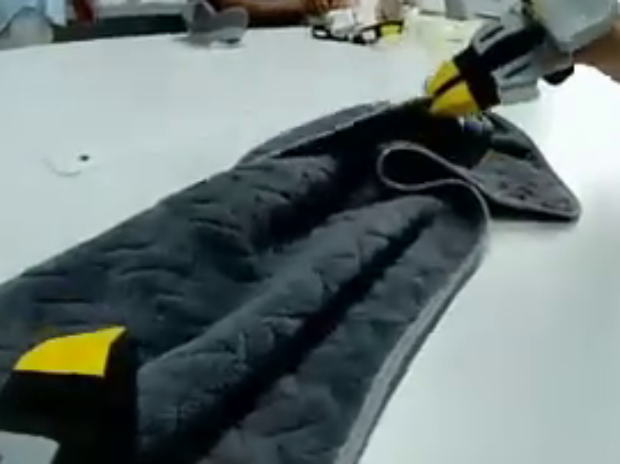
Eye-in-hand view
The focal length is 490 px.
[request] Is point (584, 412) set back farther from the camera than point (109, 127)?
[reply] No
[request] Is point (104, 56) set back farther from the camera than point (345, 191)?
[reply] Yes
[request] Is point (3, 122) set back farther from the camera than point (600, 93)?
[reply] No
